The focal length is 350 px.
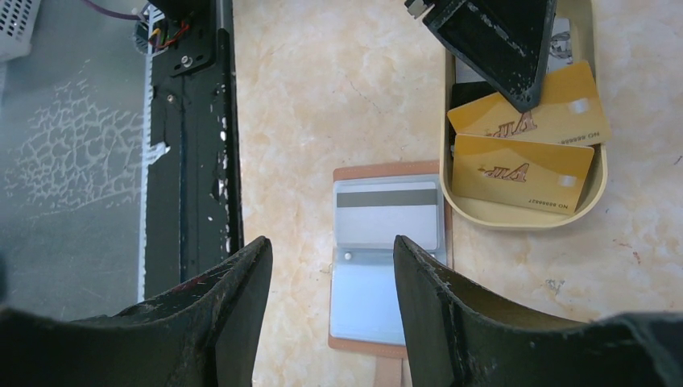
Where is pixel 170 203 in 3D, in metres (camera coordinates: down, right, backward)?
(0.009, -0.198, -0.399)

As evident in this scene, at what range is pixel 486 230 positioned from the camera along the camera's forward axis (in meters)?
0.273

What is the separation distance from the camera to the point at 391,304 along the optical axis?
0.279 meters

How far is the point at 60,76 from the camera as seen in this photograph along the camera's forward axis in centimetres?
54.5

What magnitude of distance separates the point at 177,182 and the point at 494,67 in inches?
13.71

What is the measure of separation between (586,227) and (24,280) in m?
0.660

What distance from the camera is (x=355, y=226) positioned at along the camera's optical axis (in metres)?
0.299

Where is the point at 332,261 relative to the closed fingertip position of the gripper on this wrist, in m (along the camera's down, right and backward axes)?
(0.039, -0.005, -0.166)

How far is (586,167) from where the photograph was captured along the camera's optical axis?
224mm

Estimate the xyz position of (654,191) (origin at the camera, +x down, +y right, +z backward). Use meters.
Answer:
(-0.003, 0.216, -0.237)

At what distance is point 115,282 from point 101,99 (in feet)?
0.869

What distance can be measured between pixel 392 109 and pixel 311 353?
23.3 centimetres

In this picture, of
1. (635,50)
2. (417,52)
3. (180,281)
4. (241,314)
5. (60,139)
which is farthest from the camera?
(60,139)

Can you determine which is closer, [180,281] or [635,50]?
[635,50]

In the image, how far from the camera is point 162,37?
45.9 cm

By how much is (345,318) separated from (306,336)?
1.91 inches

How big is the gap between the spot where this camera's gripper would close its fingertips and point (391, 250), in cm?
14.5

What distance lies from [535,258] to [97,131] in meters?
0.548

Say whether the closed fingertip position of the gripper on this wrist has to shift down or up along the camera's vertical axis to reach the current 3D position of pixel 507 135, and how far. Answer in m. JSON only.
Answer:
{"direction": "up", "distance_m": 0.062}

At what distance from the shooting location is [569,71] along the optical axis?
0.653ft

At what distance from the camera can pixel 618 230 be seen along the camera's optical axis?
9.48 inches

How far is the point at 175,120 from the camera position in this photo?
0.423m

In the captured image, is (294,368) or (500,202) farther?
(294,368)

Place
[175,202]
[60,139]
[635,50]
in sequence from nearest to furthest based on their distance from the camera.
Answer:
[635,50] → [175,202] → [60,139]

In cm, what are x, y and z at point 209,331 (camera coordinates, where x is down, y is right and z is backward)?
(3.0, -2.9, -7.6)

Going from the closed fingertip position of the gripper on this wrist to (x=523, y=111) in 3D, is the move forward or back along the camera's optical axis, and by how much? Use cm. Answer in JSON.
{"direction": "forward", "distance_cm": 6.7}

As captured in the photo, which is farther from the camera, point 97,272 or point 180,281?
point 97,272
